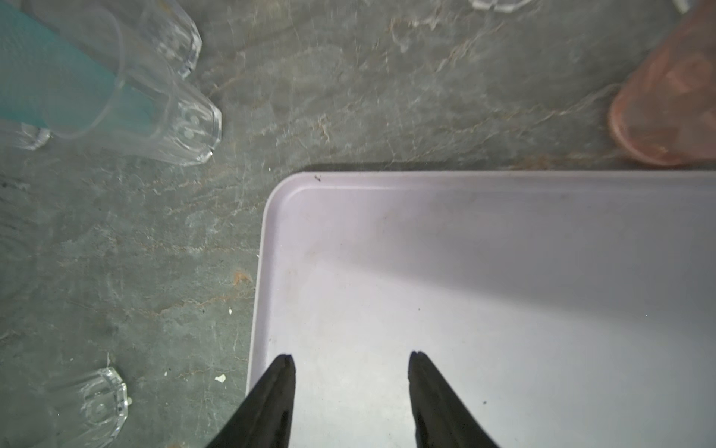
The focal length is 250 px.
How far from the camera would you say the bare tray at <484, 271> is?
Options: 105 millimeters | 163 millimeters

163 millimeters

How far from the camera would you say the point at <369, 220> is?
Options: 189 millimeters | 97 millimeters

189 millimeters

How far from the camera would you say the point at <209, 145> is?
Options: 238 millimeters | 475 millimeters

238 millimeters

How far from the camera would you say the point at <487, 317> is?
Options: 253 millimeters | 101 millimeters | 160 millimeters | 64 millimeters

160 millimeters

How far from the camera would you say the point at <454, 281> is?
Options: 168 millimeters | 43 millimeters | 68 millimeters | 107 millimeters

168 millimeters

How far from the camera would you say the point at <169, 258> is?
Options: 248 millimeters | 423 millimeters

248 millimeters

